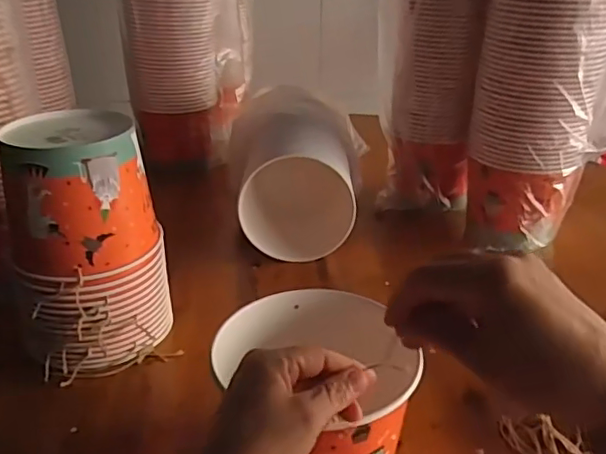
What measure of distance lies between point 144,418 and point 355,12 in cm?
132.4

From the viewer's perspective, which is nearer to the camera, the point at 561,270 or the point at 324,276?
the point at 324,276

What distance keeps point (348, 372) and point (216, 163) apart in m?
0.89

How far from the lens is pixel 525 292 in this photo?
0.26 meters

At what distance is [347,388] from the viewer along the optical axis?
1.139 feet

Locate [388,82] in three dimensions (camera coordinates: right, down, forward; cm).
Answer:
(14.4, -24.3, 95.5)

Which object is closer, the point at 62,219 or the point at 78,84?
the point at 62,219

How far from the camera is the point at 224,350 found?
44.5 centimetres

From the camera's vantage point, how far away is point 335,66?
1677mm

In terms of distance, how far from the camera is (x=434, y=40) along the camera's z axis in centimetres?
84.5

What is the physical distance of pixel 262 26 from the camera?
5.450ft

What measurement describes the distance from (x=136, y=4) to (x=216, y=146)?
0.31 metres

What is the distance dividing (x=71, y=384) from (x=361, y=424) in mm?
363

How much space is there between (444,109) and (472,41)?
0.11 meters

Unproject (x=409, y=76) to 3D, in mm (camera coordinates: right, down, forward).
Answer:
(169, -239, 899)

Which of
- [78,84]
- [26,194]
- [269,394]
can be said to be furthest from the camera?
[78,84]

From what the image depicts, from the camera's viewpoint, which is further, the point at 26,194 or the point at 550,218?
the point at 550,218

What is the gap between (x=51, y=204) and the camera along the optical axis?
21.35 inches

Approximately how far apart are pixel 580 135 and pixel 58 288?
685mm

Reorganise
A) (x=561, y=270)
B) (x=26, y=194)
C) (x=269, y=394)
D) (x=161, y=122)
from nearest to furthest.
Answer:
(x=269, y=394) → (x=26, y=194) → (x=561, y=270) → (x=161, y=122)

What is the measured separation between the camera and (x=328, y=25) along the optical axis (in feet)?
5.34

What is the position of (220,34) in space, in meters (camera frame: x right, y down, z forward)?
(-0.159, -0.372, 1.096)

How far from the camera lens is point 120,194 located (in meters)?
0.57
